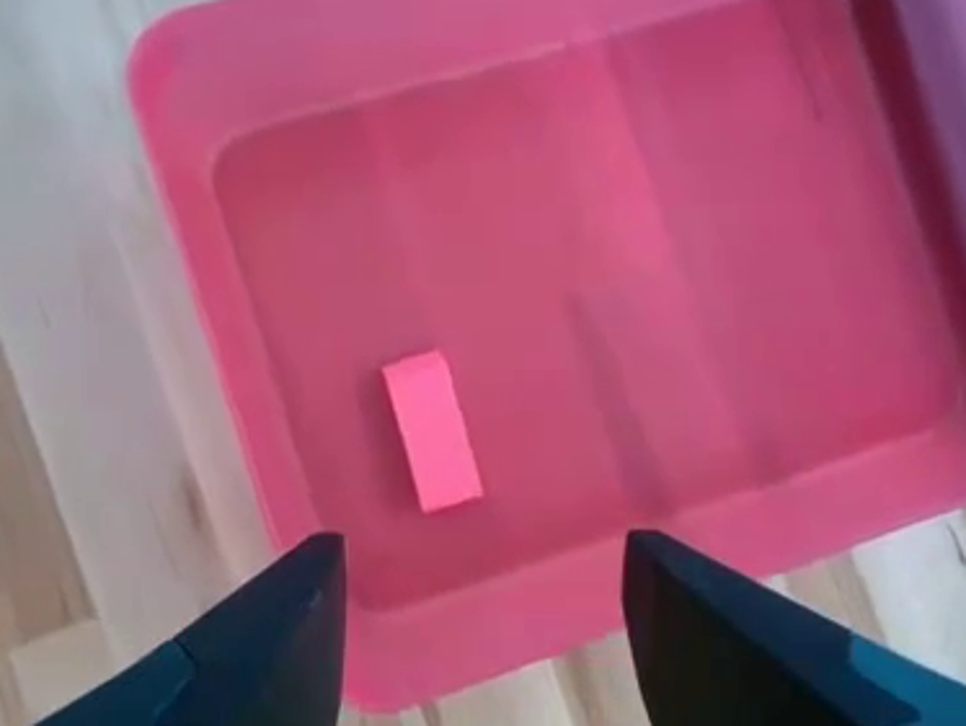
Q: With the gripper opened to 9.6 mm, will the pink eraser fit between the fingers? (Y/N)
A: N
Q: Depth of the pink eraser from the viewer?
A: That's 275 mm.
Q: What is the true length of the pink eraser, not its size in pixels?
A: I'd say 51 mm.
